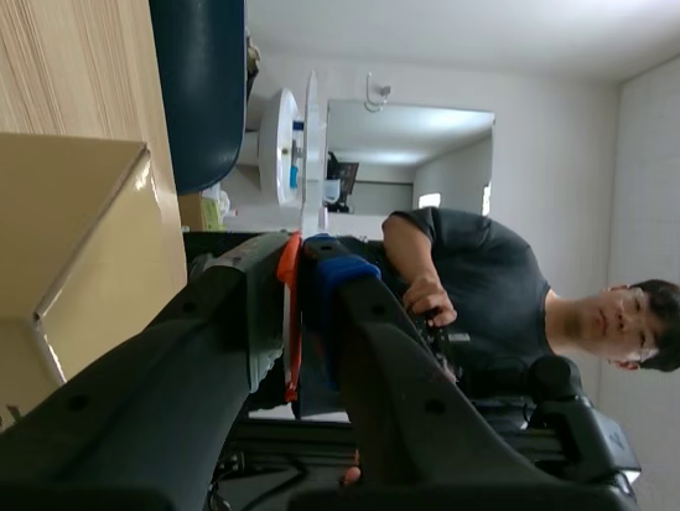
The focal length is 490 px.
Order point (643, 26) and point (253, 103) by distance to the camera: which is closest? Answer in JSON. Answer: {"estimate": "point (643, 26)"}
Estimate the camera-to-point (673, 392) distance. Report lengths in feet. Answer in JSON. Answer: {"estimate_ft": 7.1}
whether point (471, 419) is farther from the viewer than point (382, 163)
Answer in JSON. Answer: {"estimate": false}
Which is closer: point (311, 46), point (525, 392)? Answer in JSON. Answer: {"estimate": "point (525, 392)"}
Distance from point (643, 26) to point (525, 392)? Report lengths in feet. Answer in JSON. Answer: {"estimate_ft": 5.9}
